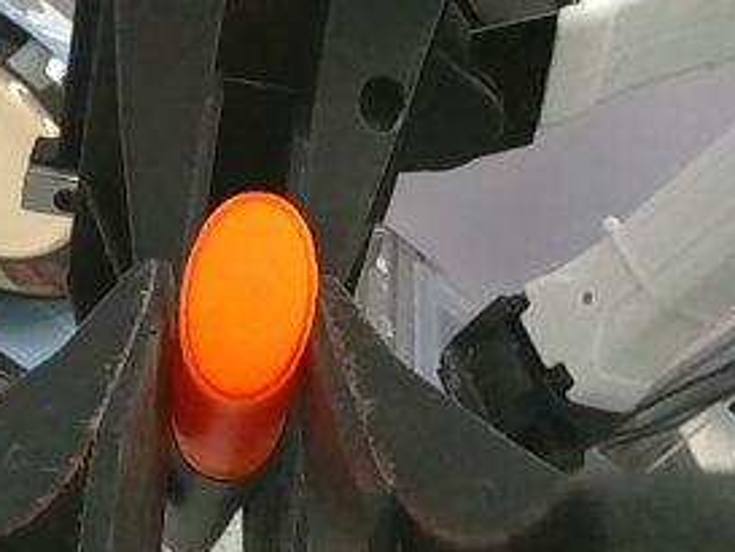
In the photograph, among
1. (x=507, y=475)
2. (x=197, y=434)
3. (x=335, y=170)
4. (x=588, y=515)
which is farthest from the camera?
(x=335, y=170)

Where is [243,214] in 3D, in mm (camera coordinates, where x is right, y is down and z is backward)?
(-15, -7, -124)

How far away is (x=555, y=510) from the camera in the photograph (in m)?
0.04

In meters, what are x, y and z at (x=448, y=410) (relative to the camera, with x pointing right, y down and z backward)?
(0.007, 0.012, -0.095)

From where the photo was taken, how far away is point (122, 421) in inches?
3.58

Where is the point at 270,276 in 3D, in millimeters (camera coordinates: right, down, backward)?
(-11, 0, -121)

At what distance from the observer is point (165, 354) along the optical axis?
11.8 cm

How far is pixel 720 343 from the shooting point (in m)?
0.80

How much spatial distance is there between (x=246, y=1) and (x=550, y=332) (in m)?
0.38

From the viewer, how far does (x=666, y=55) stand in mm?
350

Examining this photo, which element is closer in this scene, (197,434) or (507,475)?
(507,475)

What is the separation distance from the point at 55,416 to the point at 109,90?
11.7cm

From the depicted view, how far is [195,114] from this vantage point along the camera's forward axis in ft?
0.57

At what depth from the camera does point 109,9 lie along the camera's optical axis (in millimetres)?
184

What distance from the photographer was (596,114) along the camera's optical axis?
0.81 meters

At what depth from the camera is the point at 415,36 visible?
0.18 m

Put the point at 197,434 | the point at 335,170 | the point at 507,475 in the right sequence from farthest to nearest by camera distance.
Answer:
the point at 335,170
the point at 197,434
the point at 507,475

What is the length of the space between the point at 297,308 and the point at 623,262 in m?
0.41

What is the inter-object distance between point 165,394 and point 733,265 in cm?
43.1

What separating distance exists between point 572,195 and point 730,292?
0.36 metres

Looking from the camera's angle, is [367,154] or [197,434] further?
[367,154]

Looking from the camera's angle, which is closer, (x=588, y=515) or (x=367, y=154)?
(x=588, y=515)

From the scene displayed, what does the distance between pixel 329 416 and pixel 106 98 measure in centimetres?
12.2
